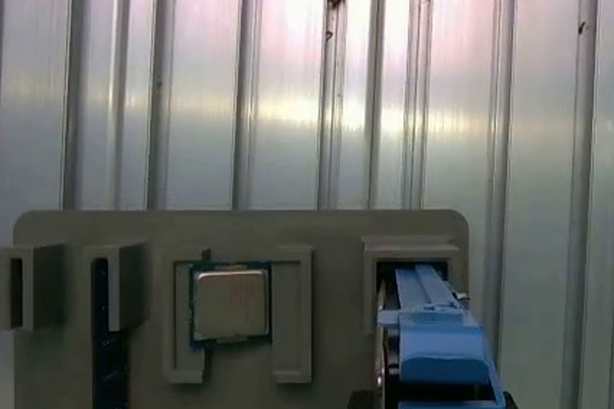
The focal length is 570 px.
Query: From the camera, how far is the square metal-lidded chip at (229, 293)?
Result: 25.0 centimetres
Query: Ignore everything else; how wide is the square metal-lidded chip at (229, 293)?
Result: 3.1 centimetres
